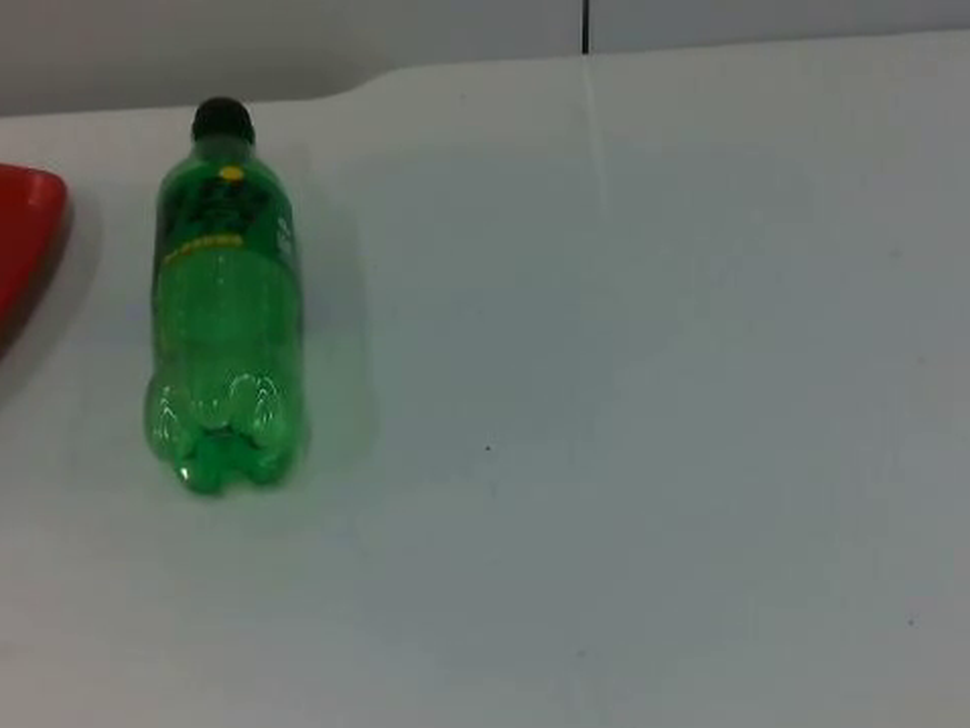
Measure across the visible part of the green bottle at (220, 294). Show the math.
Real size: about 6.1 cm
Endpoints: (153, 296), (299, 292)
Apparent size = sqrt((299 - 153)^2 + (296 - 292)^2) = 146 px
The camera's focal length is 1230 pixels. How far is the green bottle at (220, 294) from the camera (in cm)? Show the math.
Depth = focal length * real size / apparent size = 1230 * 6.1 / 146 = 51.4 cm
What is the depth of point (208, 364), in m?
0.497
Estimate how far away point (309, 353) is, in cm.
57.1
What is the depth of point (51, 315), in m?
0.595
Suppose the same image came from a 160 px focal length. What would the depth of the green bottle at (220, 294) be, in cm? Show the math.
Depth = focal length * real size / apparent size = 160 * 6.1 / 146 = 6.7 cm
